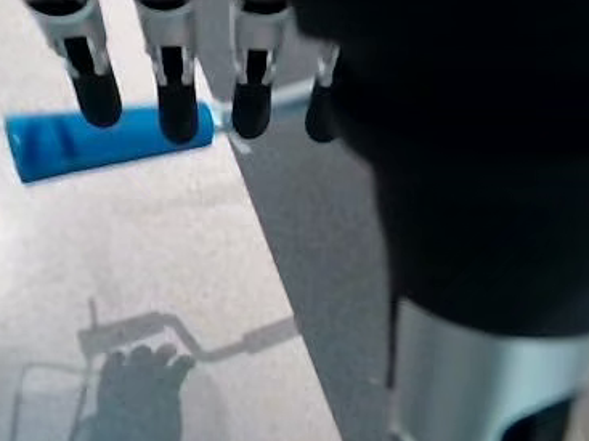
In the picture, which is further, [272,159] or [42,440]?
[272,159]

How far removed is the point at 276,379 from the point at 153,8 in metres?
0.41

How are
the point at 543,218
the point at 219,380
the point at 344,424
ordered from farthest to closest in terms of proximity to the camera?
the point at 344,424
the point at 219,380
the point at 543,218

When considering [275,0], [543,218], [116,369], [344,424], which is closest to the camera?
[543,218]

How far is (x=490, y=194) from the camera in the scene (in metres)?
0.07

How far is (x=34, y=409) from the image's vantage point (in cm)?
38.7

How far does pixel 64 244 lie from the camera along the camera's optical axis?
1.462ft

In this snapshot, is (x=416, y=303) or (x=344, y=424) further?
(x=344, y=424)

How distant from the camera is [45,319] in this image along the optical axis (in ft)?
1.36

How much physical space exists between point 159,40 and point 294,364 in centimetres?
40.9

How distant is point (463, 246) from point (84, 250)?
1.443 ft

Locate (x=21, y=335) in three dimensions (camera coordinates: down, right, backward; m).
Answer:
(0.098, -0.236, -0.402)

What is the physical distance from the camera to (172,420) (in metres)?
0.43

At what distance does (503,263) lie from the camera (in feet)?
0.23

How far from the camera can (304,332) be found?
524 mm

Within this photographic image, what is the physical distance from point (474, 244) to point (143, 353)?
1.393ft

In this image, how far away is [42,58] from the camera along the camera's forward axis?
1.624 ft

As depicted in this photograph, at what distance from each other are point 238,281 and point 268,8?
0.39 metres

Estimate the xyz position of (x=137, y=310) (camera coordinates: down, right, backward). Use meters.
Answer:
(0.084, -0.149, -0.454)

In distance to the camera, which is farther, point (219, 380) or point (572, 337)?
point (219, 380)

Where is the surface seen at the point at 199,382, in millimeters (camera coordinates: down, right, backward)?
(155, -90, -456)

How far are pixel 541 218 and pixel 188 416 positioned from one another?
43.6 cm

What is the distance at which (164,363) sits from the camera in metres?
0.45
